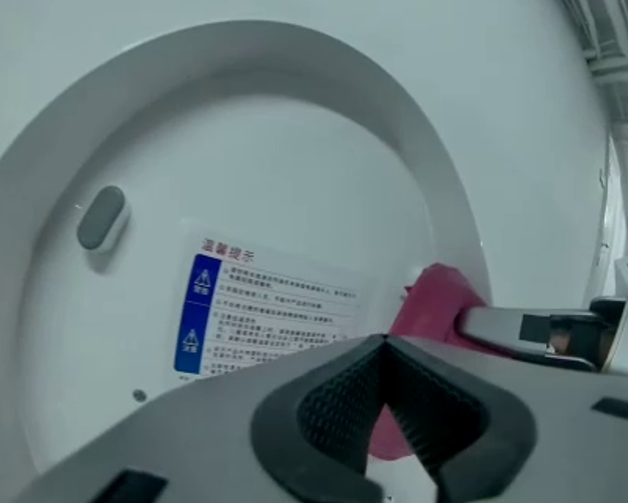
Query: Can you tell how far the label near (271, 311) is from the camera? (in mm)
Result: Roughly 175 mm.
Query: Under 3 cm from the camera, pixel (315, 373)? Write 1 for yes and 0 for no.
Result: 0
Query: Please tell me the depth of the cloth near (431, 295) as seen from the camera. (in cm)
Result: Roughly 17.6 cm.
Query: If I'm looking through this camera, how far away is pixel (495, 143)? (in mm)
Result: Roughly 416 mm.
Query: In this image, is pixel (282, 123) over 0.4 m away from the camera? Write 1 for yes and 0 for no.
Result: 0
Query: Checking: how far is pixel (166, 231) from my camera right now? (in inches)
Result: Roughly 5.8 in.
